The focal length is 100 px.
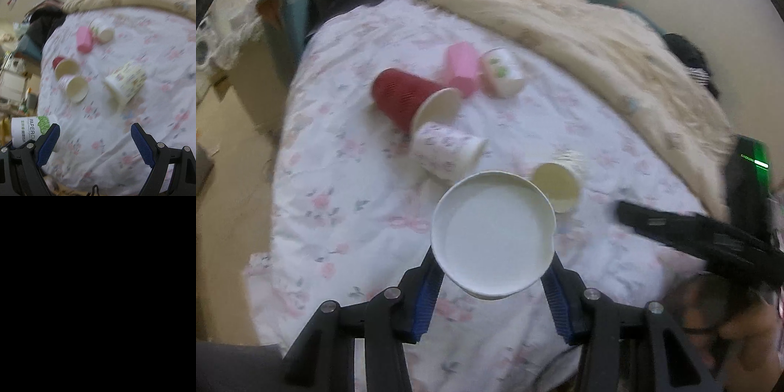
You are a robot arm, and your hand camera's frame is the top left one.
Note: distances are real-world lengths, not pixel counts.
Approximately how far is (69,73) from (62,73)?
2.6cm

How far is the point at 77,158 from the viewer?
0.756ft

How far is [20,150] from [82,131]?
20.3 cm

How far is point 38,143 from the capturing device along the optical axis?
0.074 metres

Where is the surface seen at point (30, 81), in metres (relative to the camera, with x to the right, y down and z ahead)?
(-1.625, -0.396, 2.069)

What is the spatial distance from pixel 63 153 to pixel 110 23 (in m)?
0.493

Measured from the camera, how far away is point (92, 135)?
0.238 metres

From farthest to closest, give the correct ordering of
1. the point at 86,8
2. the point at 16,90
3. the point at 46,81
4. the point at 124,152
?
the point at 16,90 > the point at 86,8 > the point at 46,81 > the point at 124,152

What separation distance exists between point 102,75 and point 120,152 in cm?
20.0

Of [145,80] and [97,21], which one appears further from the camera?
[97,21]

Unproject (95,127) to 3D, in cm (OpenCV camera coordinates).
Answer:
(-0.7, 7.1, 24.3)

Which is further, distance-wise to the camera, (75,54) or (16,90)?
(16,90)

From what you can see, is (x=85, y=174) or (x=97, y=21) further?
(x=97, y=21)

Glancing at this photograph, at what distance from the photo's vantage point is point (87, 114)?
0.880 feet

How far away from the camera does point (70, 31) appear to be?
470 mm

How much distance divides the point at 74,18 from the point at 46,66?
0.411 meters

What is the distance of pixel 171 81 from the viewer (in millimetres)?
167

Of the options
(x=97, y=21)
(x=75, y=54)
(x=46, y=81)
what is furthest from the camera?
(x=46, y=81)

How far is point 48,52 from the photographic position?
0.511m

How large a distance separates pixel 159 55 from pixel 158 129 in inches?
6.54

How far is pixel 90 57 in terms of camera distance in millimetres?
323

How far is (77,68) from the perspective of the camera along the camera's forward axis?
309mm

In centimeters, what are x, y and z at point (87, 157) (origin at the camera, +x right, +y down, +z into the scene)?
(-2.4, 14.4, 21.8)
